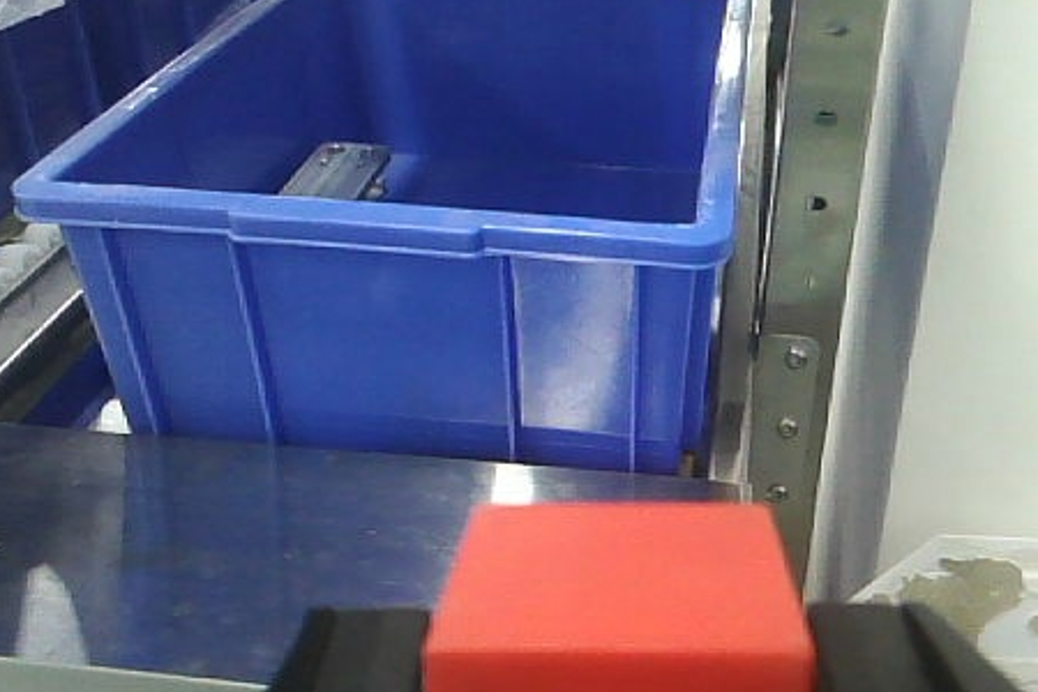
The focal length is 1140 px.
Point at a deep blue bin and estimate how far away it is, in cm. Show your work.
Location: (510, 307)
Opposite edges: (22, 179), (731, 223)
Span in pixels = √((731 - 22)² + (223 - 179)²) = 710 px
Actual span ≈ 34.9 cm
Distance = focal length · actual span / span in pixels = 1140 · 34.9 / 710 = 56.0 cm
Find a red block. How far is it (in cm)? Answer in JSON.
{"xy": [619, 649], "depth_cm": 9.1}
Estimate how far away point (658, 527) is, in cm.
11.5
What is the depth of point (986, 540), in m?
0.835
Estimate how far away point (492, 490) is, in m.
0.586
